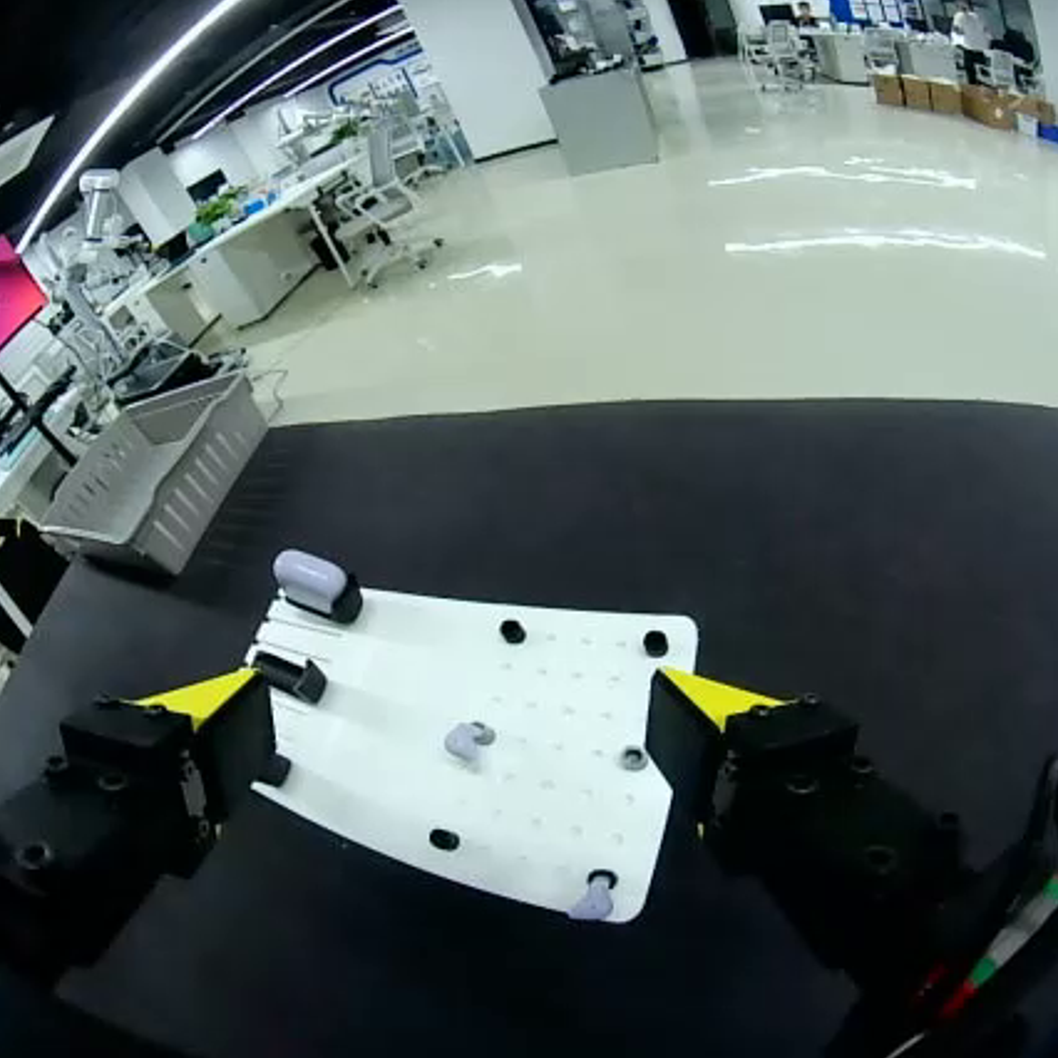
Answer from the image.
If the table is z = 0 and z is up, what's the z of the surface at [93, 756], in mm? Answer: 218 millimetres
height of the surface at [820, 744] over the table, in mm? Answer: 175 millimetres
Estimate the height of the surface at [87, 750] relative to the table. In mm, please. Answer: 219 millimetres
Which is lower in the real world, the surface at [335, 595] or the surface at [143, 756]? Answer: The surface at [335, 595]
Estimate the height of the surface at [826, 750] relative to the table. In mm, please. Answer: 173 millimetres
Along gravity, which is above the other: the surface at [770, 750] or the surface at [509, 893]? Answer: The surface at [770, 750]
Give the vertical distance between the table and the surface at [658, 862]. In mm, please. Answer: 0 millimetres
